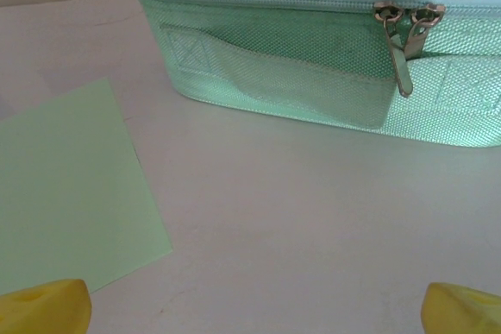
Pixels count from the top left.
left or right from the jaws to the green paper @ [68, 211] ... Left.
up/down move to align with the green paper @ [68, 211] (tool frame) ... Down by 41 millimeters.
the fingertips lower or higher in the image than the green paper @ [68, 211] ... Lower.
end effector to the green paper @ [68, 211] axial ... 108 millimeters.
